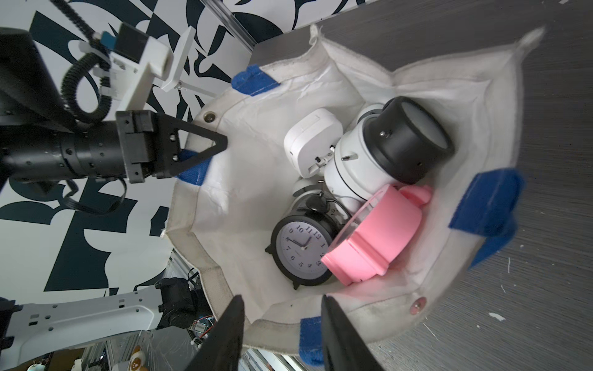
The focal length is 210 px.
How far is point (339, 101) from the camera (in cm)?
27.5
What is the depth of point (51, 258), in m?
0.543
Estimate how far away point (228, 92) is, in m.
0.260
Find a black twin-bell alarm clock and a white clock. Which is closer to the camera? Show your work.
Black twin-bell alarm clock: at (300, 249), depth ≈ 29.8 cm
White clock: at (309, 141), depth ≈ 25.9 cm
Compare the depths: 25.9 < 29.8
Closer: white clock
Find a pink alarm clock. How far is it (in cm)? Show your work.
Pixel: (379, 231)
Edge pixels: (340, 281), (413, 185)
Size in pixels = √((413 − 340)² + (281 − 185)²) = 121 px
True size ≈ 11.8 cm
Depth = focal length × true size ÷ size in pixels = 210 × 11.8 ÷ 121 = 20.5 cm
